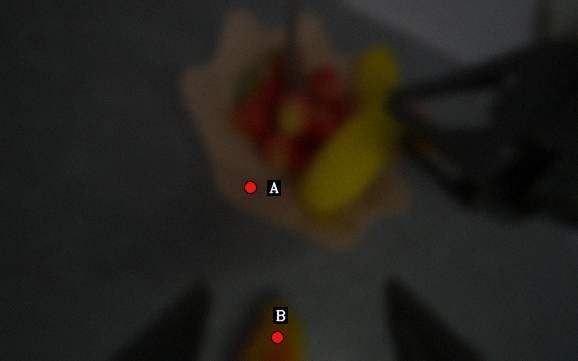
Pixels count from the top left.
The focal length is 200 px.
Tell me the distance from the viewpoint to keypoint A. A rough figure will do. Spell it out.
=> One hundred eighty-four millimetres
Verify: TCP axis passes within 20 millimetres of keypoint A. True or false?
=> False
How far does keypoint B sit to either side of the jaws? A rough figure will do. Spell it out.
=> Left ten millimetres
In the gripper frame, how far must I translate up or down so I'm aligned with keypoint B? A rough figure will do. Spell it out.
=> Down eighty-five millimetres
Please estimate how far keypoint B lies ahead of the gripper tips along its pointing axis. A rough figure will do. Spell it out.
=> Twenty-seven millimetres
